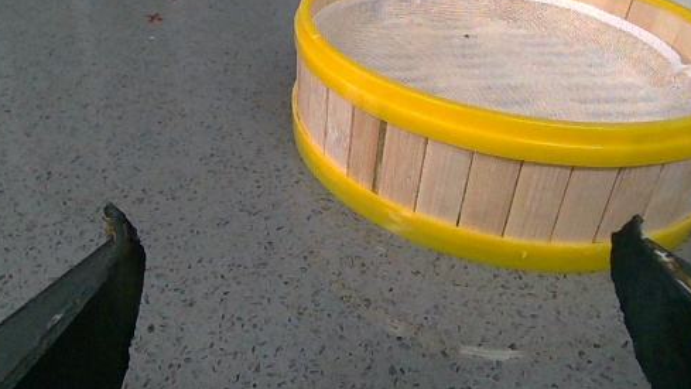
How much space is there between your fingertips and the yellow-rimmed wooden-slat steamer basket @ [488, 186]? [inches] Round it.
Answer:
5
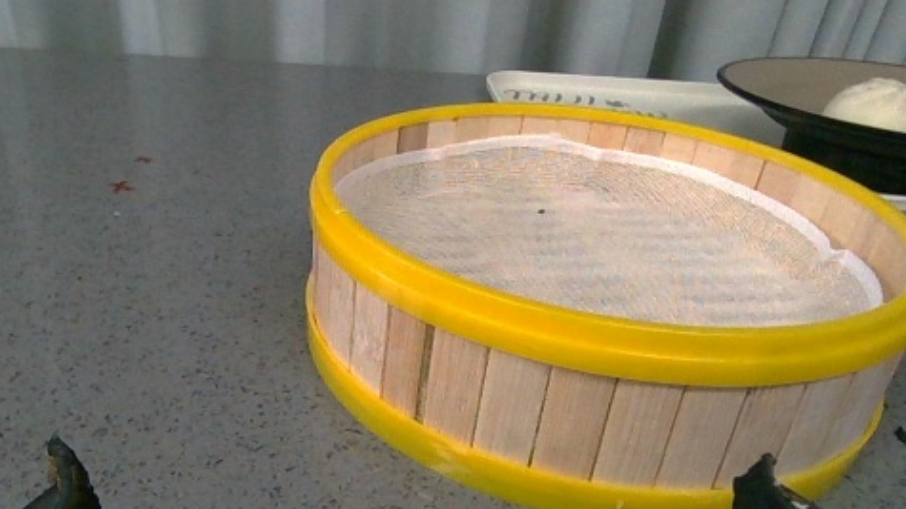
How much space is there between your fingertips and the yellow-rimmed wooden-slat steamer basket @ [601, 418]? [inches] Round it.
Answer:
5
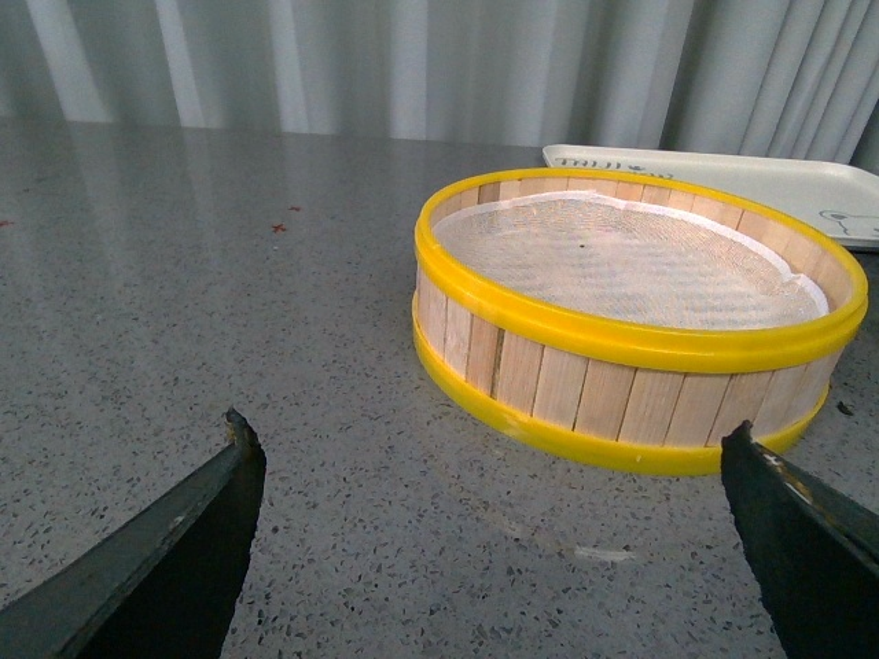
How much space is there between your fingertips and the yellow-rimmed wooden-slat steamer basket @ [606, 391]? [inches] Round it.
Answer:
5
